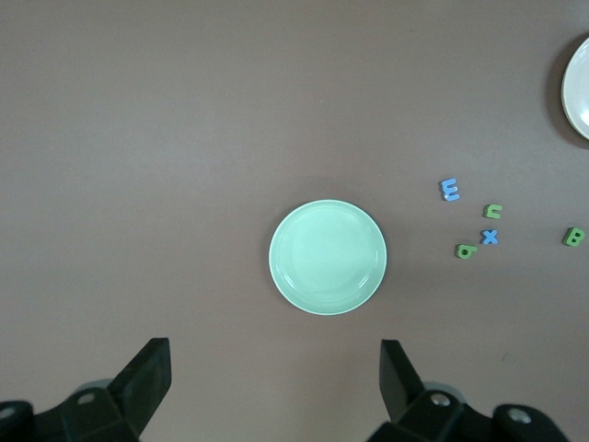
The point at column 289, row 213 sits 24.7 inches from the camera.
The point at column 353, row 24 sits 23.2 inches from the camera.
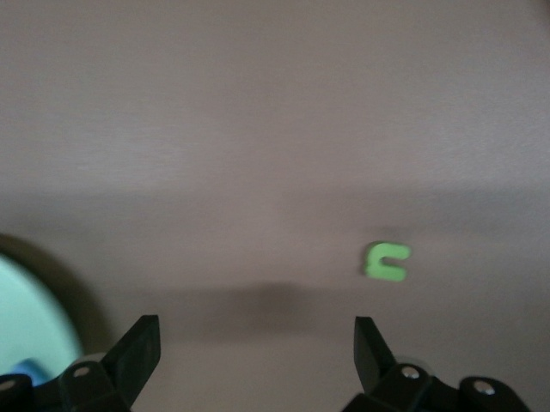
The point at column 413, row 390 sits 3.8 inches from the camera.
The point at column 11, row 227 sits 9.0 inches from the camera.
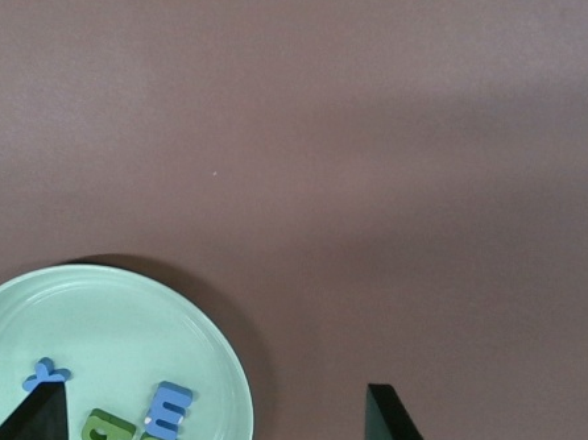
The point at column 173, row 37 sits 11.4 inches from the camera.
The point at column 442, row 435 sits 14.0 inches from the camera.
